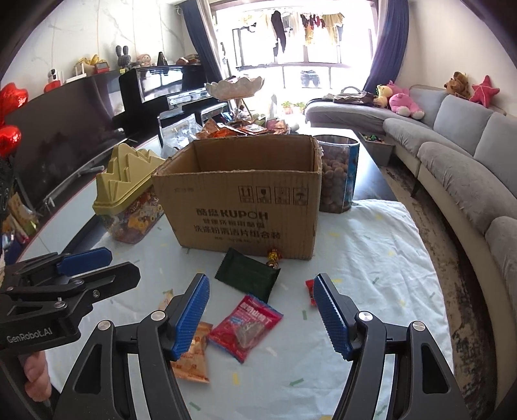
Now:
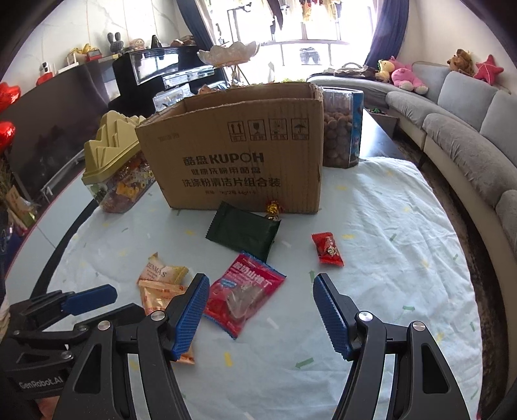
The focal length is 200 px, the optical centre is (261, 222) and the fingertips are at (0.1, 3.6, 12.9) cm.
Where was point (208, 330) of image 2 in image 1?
[220, 357]
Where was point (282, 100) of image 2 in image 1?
[287, 173]
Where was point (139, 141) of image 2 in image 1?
[151, 180]
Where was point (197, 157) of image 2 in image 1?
[209, 210]
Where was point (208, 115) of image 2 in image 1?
[221, 178]
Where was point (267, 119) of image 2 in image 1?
[273, 187]
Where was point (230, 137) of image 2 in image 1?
[240, 198]
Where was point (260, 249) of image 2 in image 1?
[263, 293]
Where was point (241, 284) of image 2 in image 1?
[247, 321]
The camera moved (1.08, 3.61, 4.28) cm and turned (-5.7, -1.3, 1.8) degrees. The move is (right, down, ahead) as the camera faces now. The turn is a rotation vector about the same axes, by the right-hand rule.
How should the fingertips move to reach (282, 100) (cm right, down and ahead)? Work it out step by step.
Same point in image 1: (287, 173)
Lens distortion: too large to triangulate
Estimated depth ~ 15.4 cm
Right of the camera ~ 1.9 cm
Down from the camera ~ -10.9 cm
Offset = (right, down, depth) - fingertips = (1.9, -10.9, 15.4) - (0.1, 3.6, 12.9) = (1.8, -14.5, 2.5) cm
Between the fingers? no
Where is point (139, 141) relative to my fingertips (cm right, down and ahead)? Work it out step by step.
Same point in image 1: (151, 180)
Lens distortion: too large to triangulate
Estimated depth ~ 21.1 cm
Right of the camera ~ -16.1 cm
Down from the camera ~ -10.7 cm
Offset = (right, down, depth) - fingertips = (-16.1, -10.7, 21.1) - (0.1, 3.6, 12.9) = (-16.2, -14.3, 8.2) cm
Between the fingers? no
